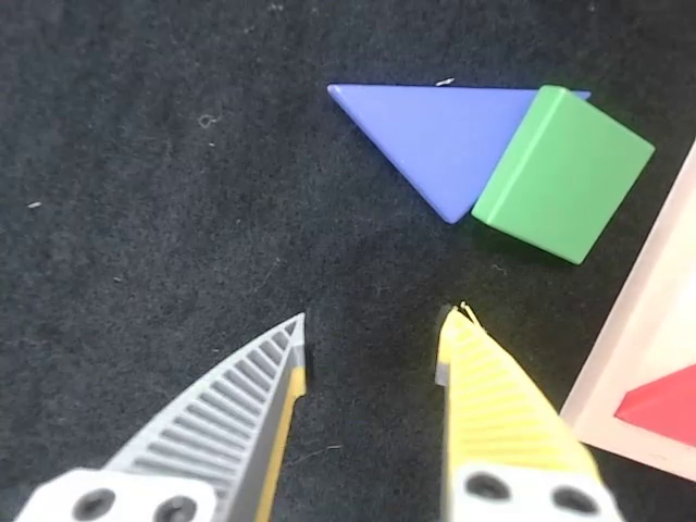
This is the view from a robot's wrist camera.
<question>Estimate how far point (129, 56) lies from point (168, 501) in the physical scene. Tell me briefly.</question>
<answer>I'd say 10.8 cm.</answer>
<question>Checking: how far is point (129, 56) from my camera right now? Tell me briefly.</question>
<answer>It's roughly 12.8 cm from the lens.</answer>
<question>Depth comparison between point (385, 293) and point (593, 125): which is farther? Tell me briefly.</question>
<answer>I'd go with point (385, 293).</answer>
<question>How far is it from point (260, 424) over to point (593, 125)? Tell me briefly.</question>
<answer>Just about 10.2 cm.</answer>
